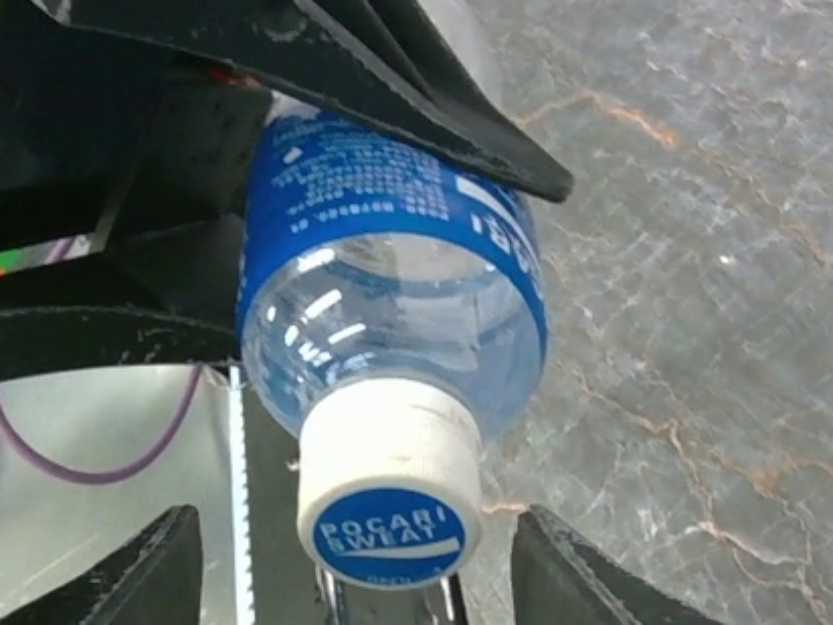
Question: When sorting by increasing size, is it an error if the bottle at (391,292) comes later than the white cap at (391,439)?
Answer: no

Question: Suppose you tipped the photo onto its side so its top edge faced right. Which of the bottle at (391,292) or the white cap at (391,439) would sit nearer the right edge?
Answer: the bottle

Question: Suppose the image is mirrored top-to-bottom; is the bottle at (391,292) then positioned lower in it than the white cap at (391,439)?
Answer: yes

